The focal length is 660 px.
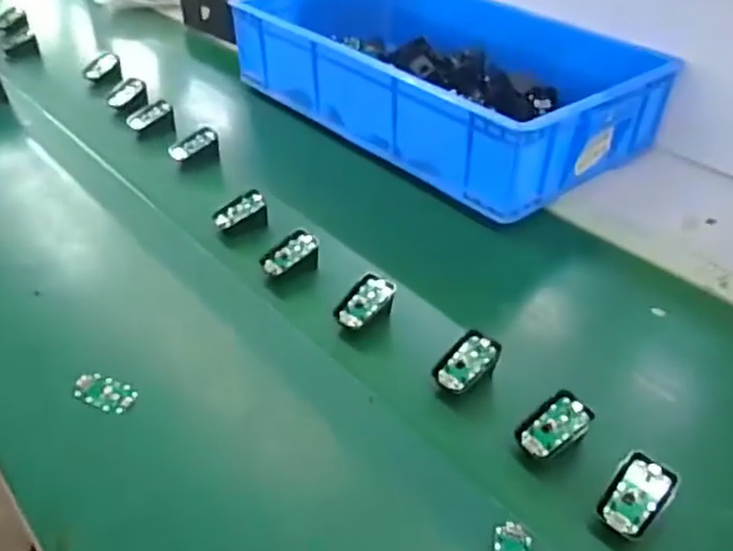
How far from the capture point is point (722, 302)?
779 millimetres

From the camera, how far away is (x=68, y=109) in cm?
117.3

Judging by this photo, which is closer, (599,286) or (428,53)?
(599,286)

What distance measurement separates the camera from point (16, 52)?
1390 mm

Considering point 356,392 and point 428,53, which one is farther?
point 428,53

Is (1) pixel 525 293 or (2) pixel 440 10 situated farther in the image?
(2) pixel 440 10

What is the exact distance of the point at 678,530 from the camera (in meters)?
0.909

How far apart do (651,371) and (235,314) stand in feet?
1.871

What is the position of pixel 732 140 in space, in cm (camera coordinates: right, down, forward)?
(56.3, -20.8, 100.2)

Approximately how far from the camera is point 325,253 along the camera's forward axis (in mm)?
837

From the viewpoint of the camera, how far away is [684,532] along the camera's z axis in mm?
904

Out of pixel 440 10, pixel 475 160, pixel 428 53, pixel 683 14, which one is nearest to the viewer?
pixel 475 160

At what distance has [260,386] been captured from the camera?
719mm

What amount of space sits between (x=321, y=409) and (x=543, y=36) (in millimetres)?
838

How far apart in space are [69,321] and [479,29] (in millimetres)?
921

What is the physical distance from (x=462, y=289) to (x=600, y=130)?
13.77 inches

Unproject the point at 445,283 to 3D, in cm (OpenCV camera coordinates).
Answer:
(13.5, 1.4, 113.6)

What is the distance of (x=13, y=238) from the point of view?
0.827 meters

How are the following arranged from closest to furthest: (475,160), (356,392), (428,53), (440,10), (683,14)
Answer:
(356,392), (475,160), (683,14), (428,53), (440,10)

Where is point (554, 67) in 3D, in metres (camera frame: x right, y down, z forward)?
(0.327, -0.361, 1.146)

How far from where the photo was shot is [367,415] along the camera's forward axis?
67.9 cm

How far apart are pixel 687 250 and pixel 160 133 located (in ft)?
2.694

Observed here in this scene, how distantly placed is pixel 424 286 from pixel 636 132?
1.384 feet
